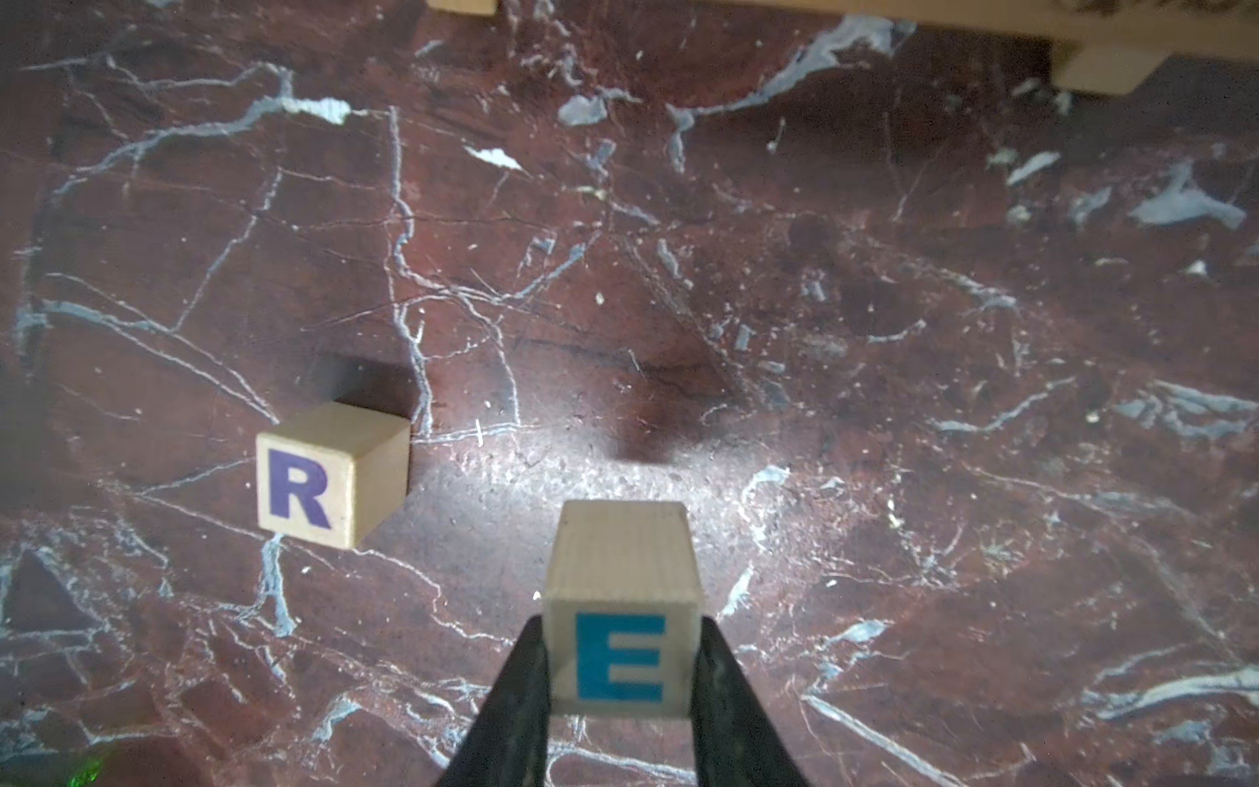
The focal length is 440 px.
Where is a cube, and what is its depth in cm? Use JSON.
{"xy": [334, 457], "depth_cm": 12.3}
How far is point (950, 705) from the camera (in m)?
0.156
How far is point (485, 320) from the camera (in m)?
0.139
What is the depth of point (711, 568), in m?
0.152
